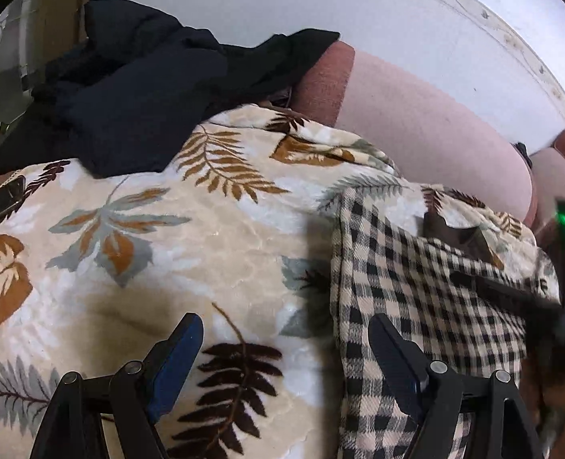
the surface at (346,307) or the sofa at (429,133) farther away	the sofa at (429,133)
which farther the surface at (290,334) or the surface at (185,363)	the surface at (290,334)
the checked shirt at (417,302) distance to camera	21.3 cm
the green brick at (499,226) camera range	no green brick visible
